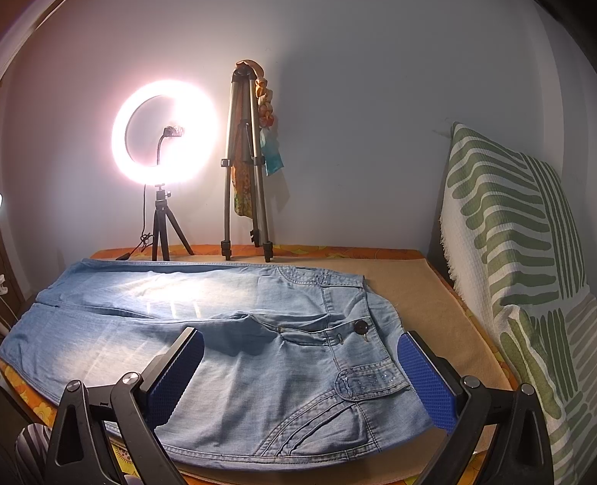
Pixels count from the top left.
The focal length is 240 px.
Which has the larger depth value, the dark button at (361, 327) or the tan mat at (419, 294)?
the tan mat
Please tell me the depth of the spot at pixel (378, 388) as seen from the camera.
23.7 centimetres
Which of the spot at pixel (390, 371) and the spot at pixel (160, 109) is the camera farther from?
the spot at pixel (160, 109)
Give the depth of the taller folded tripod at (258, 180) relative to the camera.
52.4 centimetres
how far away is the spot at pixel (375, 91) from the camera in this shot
51.1 centimetres
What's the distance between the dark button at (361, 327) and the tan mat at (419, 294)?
21.1 centimetres
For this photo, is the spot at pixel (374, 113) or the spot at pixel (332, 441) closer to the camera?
the spot at pixel (332, 441)
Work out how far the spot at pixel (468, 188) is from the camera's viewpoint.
47.8 centimetres
